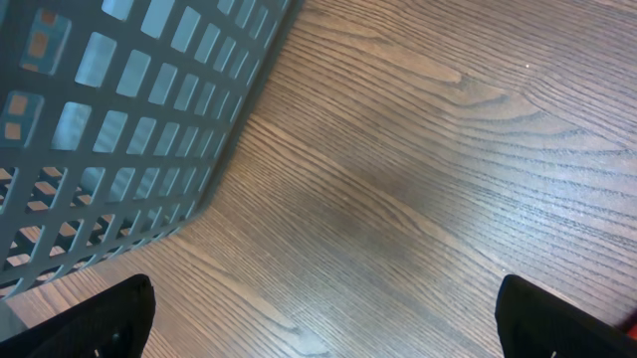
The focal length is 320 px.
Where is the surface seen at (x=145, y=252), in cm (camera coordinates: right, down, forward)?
(-20.9, 8.6, 38.5)

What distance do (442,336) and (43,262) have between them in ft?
0.990

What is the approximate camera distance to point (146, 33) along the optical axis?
18.0cm

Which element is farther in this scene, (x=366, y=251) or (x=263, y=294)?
(x=263, y=294)

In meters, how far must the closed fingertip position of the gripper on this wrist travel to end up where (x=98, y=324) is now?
0.055

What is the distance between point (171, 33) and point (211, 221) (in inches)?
8.46

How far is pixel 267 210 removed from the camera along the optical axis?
336 millimetres

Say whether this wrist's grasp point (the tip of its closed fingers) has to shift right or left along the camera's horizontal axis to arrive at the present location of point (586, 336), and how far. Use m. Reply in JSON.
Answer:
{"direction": "right", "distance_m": 0.052}

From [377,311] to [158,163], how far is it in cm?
22.8

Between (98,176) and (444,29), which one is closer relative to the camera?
(98,176)

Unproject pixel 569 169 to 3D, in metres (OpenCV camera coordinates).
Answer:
(0.199, -0.009, 0.255)

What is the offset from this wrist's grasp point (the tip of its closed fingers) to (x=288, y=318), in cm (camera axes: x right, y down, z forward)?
(-3.2, 10.7, 23.3)

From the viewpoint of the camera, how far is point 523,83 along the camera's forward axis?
265 mm

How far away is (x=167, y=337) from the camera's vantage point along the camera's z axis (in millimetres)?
375

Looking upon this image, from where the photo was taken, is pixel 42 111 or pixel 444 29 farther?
pixel 444 29

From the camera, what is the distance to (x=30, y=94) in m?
0.150

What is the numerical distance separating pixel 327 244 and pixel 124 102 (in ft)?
0.680

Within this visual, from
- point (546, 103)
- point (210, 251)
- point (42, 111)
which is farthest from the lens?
point (210, 251)

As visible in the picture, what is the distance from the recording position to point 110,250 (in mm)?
242

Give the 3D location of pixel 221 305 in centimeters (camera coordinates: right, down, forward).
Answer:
(-10.8, 13.7, 35.2)

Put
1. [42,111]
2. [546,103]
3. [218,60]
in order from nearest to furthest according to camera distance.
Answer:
[42,111] → [218,60] → [546,103]

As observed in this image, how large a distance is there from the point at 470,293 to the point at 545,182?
111 mm

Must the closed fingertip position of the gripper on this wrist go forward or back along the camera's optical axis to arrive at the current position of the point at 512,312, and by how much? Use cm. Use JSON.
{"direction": "back", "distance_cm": 1.8}

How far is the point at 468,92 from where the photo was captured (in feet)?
0.912

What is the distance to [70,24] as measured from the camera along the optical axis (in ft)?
0.482

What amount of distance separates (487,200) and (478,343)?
12.3 centimetres

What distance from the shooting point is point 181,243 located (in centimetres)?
36.9
